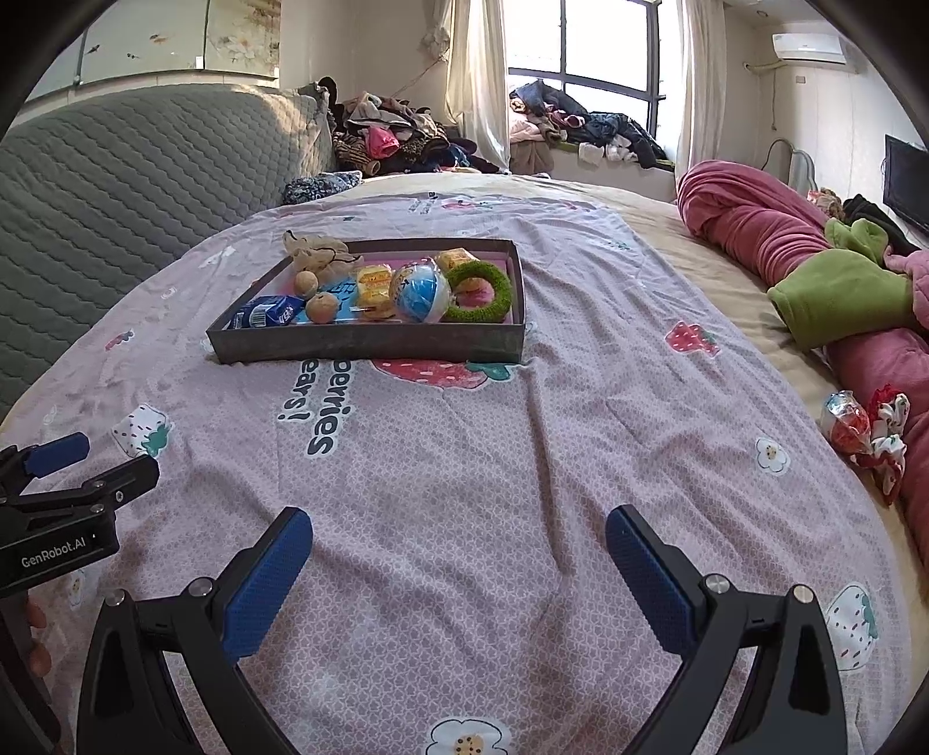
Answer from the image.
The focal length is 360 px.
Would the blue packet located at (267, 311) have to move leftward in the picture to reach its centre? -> no
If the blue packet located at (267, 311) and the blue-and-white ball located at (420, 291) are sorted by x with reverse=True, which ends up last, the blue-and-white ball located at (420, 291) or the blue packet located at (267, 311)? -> the blue packet
